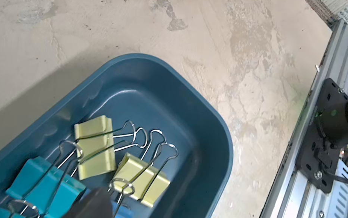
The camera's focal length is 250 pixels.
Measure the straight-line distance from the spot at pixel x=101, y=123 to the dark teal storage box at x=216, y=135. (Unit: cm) ~12.0 cm
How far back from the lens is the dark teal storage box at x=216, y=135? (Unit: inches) ~11.7 in
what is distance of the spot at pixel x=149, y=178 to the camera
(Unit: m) ~0.294 m
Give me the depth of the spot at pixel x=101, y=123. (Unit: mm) ~282 mm
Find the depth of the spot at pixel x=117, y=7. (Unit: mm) ~348 mm
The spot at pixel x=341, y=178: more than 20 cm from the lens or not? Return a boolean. true
